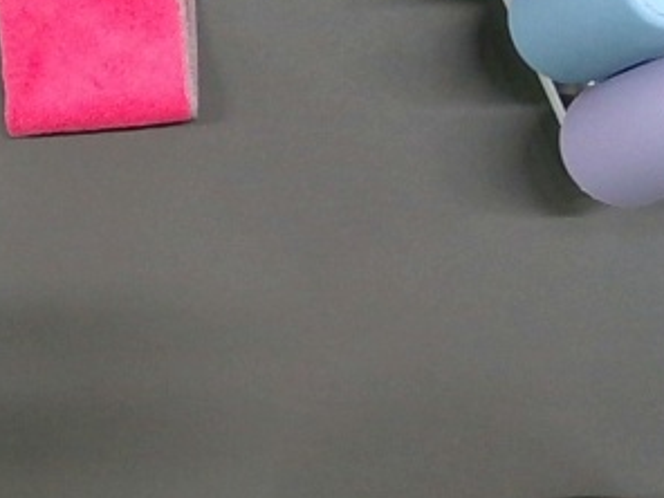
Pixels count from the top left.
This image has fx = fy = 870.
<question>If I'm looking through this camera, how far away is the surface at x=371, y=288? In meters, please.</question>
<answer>Roughly 0.596 m from the viewpoint.</answer>
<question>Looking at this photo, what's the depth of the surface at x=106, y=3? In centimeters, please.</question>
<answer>It's roughly 51.6 cm from the lens.</answer>
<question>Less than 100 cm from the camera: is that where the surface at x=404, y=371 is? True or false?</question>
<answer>True.</answer>
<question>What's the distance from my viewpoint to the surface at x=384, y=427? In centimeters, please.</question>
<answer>That's 61.8 cm.</answer>
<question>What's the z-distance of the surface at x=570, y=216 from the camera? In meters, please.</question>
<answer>Estimated at 0.603 m.</answer>
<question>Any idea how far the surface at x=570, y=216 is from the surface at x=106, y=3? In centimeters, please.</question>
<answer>Best guess: 33.1 cm.</answer>
